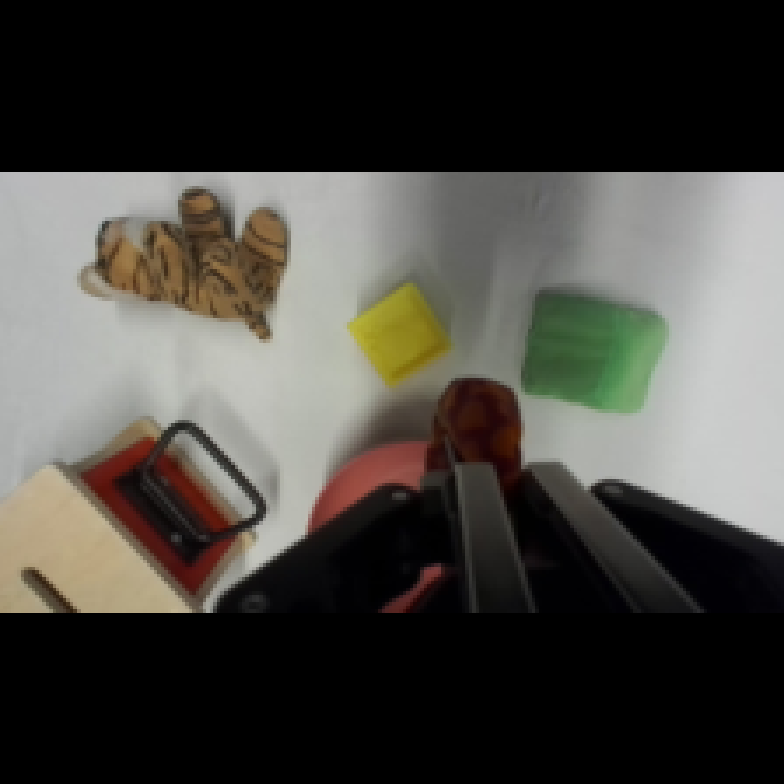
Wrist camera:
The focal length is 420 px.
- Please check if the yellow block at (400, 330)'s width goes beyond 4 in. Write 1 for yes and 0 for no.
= 0
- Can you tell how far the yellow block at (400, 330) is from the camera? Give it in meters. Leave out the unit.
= 0.299
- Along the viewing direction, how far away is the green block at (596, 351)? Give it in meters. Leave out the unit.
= 0.300
